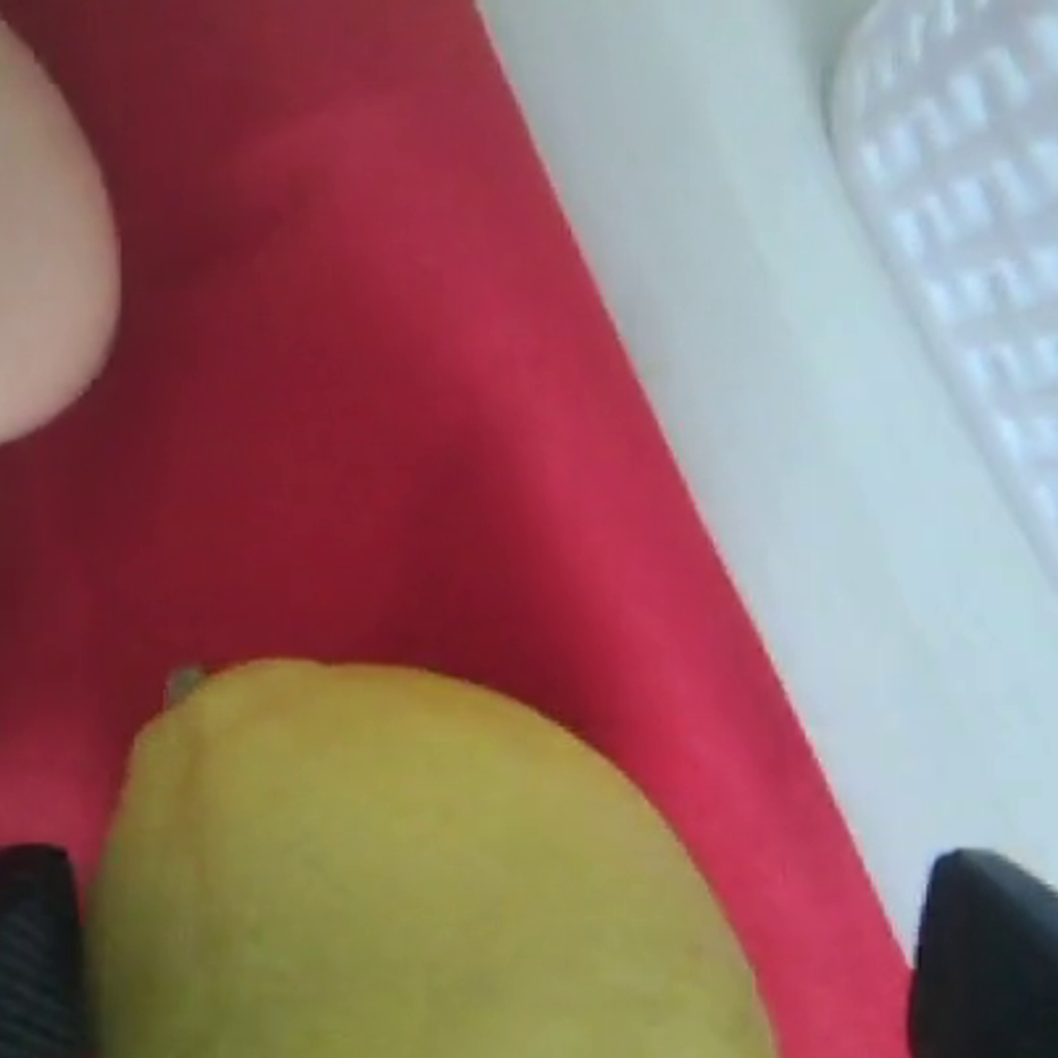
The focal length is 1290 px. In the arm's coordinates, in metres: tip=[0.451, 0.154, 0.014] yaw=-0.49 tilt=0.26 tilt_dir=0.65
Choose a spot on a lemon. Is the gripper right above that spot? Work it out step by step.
Lemon: at (422, 975)
Going straight down, the gripper lands at: (511, 943)
Error right in the picture ≈ -0.010 m
Error up in the picture ≈ 0.006 m, after correcting for the viewing angle (in raw pixels, the point is below the landing spot)
Picture right, in the arm's axes = (cos(yaw), sin(yaw)) = (cos(-0.49), sin(-0.49)) = (0.882, -0.471)
Picture up, in the arm's axes = (-sin(yaw), cos(yaw)) = (0.471, 0.882)
Move = error right × picture right + error up × picture up = -0.010 × (0.882, -0.471) + 0.006 × (0.471, 0.882) = (-0.006, 0.010) m
Goal = tip + move = (0.451, 0.154) + (-0.006, 0.010) = (0.445, 0.164) m
Length of the move = √((-0.006)² + 0.010²) = 0.012 m
Lined up (within 0.02 m)? 0.012 < 0.02, so yes
